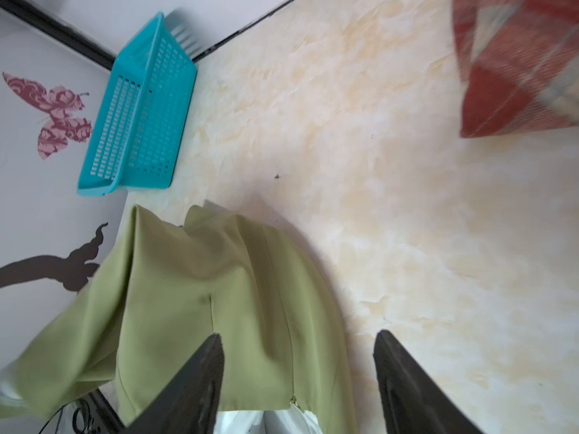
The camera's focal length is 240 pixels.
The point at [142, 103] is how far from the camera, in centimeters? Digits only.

46.1

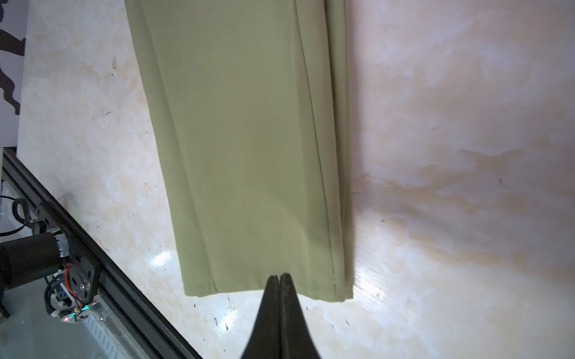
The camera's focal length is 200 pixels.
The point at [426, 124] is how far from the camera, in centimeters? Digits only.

13.5

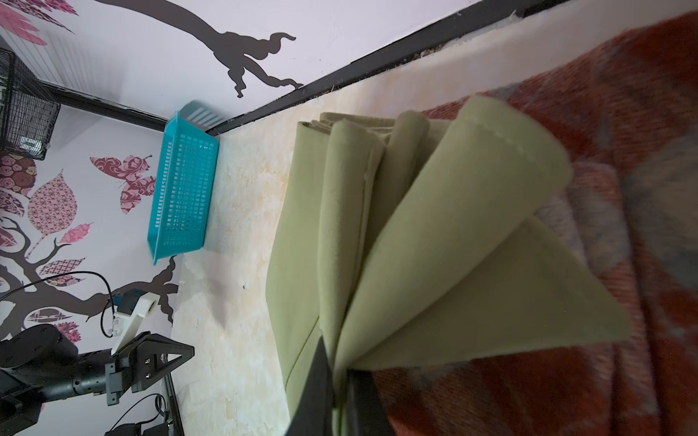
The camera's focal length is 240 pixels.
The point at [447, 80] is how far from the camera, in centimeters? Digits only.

19.3

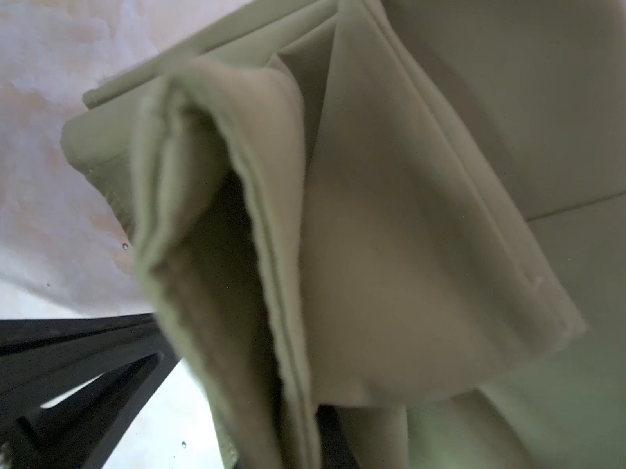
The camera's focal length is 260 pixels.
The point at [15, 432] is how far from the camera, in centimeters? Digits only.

7.8

